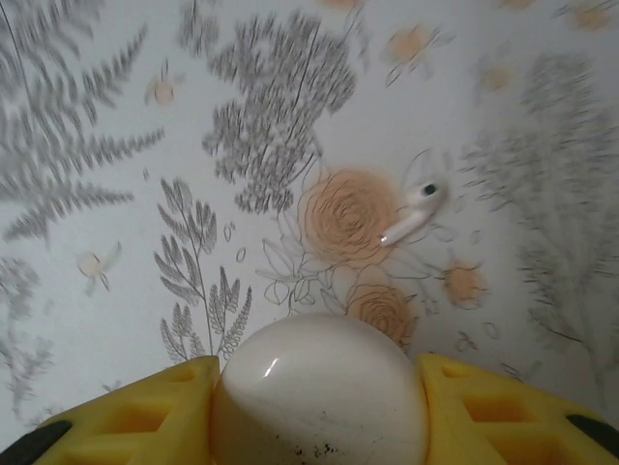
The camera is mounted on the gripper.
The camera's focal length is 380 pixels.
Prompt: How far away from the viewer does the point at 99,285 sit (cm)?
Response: About 14.5 cm.

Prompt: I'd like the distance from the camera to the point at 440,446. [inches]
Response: 2.7 in.

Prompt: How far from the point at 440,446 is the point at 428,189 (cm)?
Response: They're about 9.5 cm apart.

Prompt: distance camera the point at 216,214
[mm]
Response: Close to 150 mm.

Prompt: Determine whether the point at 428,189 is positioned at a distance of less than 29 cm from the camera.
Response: yes

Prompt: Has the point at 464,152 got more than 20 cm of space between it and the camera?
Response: no

